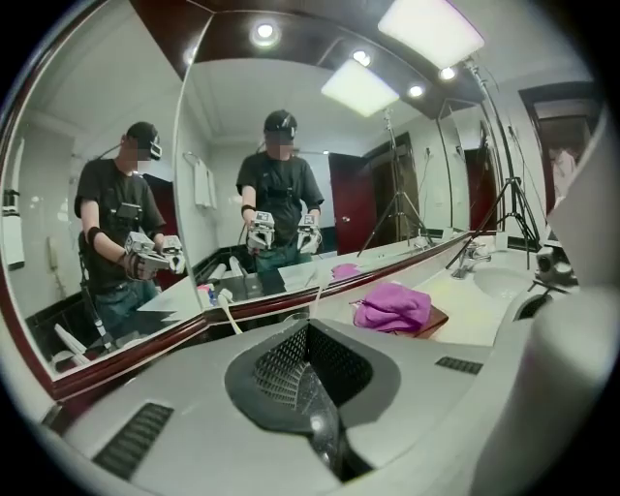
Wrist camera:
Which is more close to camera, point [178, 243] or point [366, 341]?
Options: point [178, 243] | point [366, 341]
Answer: point [366, 341]
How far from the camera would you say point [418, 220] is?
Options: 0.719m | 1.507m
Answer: 0.719m
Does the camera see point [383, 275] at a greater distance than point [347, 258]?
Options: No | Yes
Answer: No
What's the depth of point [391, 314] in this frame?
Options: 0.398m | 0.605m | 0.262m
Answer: 0.262m
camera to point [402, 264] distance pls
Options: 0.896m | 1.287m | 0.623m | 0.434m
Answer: 0.434m
